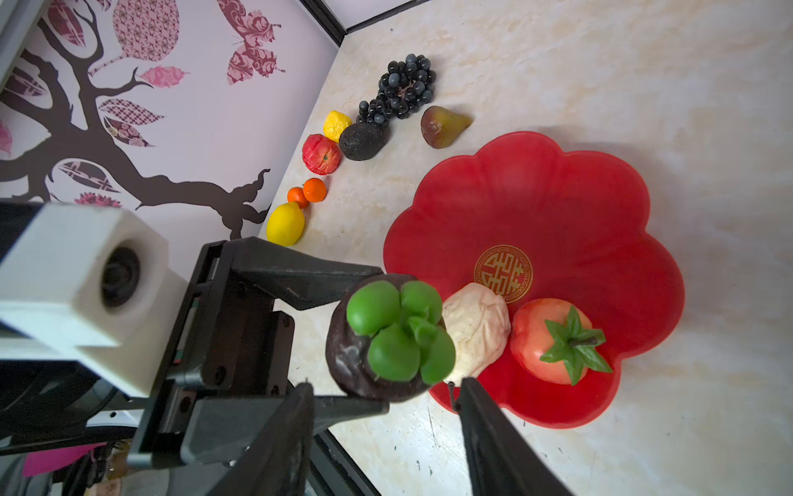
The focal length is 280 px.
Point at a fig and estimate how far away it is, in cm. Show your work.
Location: (441, 126)
Endpoints: (427, 109), (456, 138)
Size in pixels = sqrt((456 - 427)**2 + (138 - 109)**2) = 41 px
Physical size ~ 5.4 cm
Depth = focal length * physical size / size in pixels = 280 * 5.4 / 41 = 36.9 cm
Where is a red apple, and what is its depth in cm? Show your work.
Location: (321, 153)
Endpoints: (303, 146), (338, 165)
Size in pixels = sqrt((338 - 303)**2 + (165 - 146)**2) = 40 px
Physical size ~ 7.1 cm
Depth = focal length * physical size / size in pixels = 280 * 7.1 / 40 = 49.7 cm
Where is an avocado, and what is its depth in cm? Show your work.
Location: (363, 141)
Endpoints: (339, 140), (386, 143)
Size in pixels = sqrt((386 - 339)**2 + (143 - 140)**2) = 47 px
Physical size ~ 8.0 cm
Depth = focal length * physical size / size in pixels = 280 * 8.0 / 47 = 47.7 cm
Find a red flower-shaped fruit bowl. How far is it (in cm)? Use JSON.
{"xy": [559, 206], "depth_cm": 27.3}
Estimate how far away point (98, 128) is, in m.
0.500
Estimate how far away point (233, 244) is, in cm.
16.0
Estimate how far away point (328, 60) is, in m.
0.762
